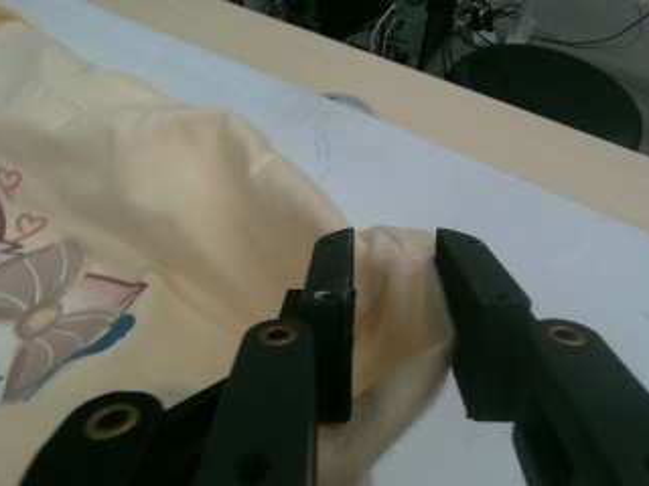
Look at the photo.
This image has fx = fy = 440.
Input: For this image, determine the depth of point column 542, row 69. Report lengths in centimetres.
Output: 69.5 centimetres
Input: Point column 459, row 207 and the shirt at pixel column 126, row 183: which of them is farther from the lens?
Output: Point column 459, row 207
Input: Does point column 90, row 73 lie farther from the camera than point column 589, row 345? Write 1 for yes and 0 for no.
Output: 1
